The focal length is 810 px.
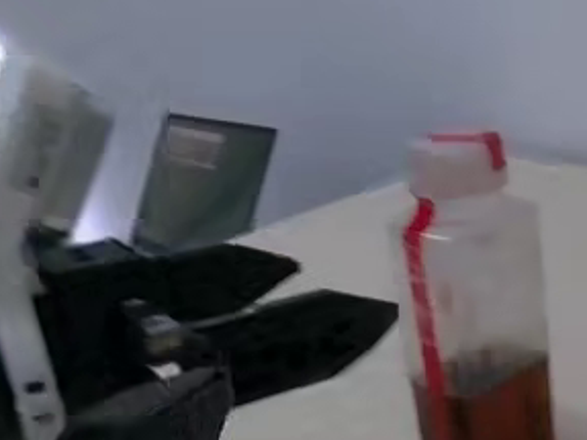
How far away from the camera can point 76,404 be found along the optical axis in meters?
0.252

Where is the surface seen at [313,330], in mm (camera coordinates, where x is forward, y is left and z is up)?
(280, -7, -39)

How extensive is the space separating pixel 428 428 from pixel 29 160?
19.9 centimetres

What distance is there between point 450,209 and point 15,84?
0.525ft

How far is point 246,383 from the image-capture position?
0.263 m

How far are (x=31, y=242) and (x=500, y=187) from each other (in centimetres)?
17.7

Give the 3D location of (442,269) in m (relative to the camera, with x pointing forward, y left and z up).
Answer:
(0.315, -0.059, -0.019)

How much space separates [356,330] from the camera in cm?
29.6

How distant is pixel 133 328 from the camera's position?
250 millimetres

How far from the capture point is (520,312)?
33.0 centimetres

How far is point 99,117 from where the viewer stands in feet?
0.857

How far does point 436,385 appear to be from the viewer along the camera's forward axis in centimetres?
33.0

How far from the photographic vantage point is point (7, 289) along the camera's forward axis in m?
0.239

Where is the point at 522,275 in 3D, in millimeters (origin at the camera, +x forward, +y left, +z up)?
(330, -96, -23)

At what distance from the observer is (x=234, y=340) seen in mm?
258
